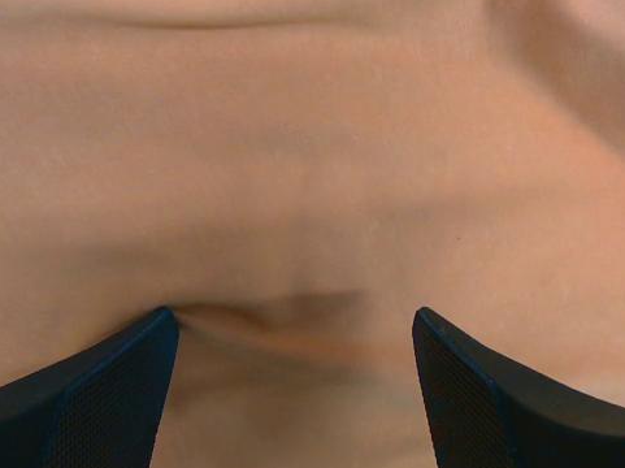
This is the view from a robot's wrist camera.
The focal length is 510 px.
z offset pixel 100,73 from pixel 503,386 ... 2.0 in
pixel 260,264 camera depth ... 6.2 in
pixel 516,420 range from camera ... 2.9 in
distance from camera to pixel 9,447 ... 2.7 in
